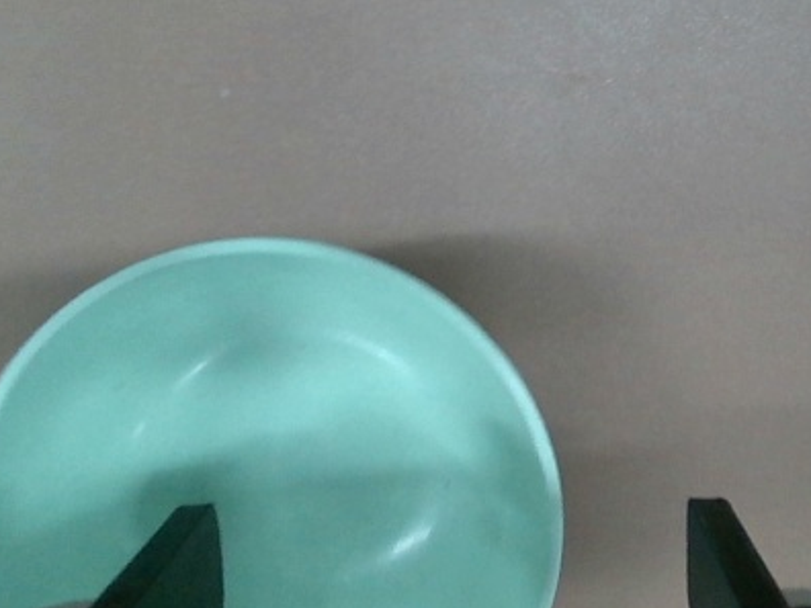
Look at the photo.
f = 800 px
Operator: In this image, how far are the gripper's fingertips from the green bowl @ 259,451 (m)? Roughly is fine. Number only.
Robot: 0.07
